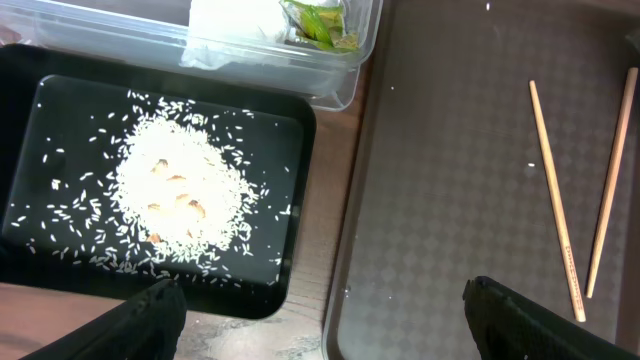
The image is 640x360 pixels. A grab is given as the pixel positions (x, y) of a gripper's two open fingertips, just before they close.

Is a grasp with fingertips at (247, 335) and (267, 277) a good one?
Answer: Yes

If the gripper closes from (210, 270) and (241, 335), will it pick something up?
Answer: Yes

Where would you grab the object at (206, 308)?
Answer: [[249, 286], [251, 325]]

